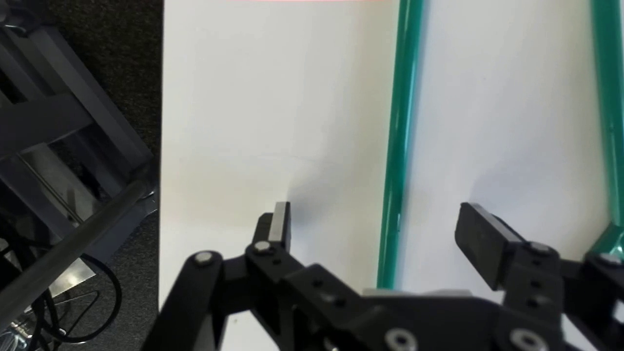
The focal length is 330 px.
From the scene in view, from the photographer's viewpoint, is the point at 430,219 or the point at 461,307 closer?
the point at 461,307

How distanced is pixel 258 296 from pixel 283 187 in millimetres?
55

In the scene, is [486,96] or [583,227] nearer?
[486,96]

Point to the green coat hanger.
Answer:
(404, 97)

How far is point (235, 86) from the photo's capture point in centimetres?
13.8

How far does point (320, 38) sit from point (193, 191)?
0.088 m

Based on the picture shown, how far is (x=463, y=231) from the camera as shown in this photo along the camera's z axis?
0.155 m

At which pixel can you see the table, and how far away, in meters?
(243, 122), 0.144 meters

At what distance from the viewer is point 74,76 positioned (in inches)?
30.18

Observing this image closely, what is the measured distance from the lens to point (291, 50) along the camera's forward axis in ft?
0.439

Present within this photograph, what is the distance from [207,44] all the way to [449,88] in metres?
0.101

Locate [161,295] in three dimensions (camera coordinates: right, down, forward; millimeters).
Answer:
(-77, 64, 177)

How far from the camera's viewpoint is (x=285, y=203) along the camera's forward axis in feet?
0.509

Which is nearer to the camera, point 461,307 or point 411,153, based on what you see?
point 461,307

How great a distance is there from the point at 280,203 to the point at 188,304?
2.83 inches

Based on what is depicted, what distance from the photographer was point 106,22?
0.796 metres

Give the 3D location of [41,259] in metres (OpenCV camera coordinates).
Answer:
(-0.390, 0.124, 0.491)

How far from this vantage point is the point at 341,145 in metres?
0.149

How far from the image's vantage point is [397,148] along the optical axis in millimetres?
146
